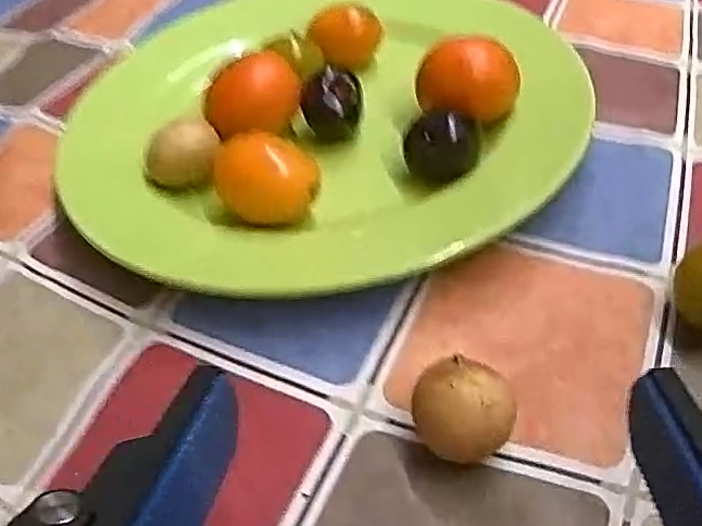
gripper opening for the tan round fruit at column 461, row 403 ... 2.6 cm.
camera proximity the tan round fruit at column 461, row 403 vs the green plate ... The tan round fruit.
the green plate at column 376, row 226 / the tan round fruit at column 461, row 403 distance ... 7.7 cm.
